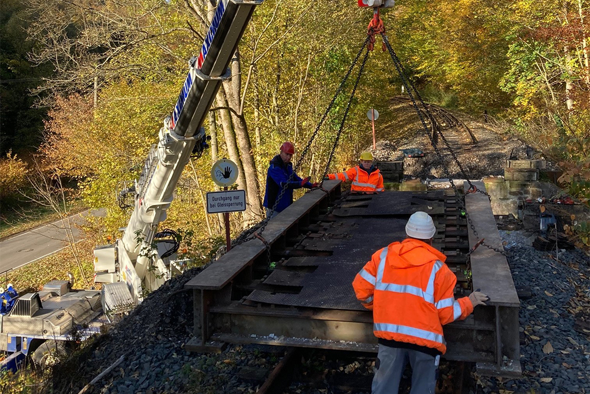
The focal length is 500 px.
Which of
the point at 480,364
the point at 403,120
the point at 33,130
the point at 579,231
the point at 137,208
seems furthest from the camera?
the point at 33,130

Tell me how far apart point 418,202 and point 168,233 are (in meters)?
5.65

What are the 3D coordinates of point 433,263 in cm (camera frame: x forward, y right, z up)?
(348, 96, -46)

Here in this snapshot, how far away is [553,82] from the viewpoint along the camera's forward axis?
59.1 ft

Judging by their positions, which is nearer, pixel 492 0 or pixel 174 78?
pixel 174 78

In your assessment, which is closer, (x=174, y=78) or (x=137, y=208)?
(x=137, y=208)

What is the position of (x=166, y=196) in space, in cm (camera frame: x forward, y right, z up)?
(891, -230, 1)

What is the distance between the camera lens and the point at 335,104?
16688mm

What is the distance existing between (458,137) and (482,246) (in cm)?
1617

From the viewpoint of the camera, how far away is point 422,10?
23469 mm

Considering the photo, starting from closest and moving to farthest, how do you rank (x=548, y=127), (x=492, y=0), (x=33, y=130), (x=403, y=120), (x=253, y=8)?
(x=253, y=8) → (x=548, y=127) → (x=492, y=0) → (x=403, y=120) → (x=33, y=130)

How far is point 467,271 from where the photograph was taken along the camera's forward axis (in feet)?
16.4

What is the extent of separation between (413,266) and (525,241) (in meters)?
6.37

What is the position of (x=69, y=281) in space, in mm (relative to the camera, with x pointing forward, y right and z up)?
(14477, -6523, -2445)

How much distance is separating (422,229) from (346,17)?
1348 centimetres

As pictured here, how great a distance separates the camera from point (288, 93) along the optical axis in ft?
57.8

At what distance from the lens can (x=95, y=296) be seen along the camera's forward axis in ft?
39.7

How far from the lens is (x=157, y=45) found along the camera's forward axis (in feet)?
47.1

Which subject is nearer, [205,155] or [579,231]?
[579,231]

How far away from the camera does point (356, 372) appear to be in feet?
15.8

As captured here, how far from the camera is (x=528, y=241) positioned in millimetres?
8930

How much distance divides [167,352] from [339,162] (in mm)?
13806

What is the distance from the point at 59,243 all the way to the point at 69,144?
658 cm
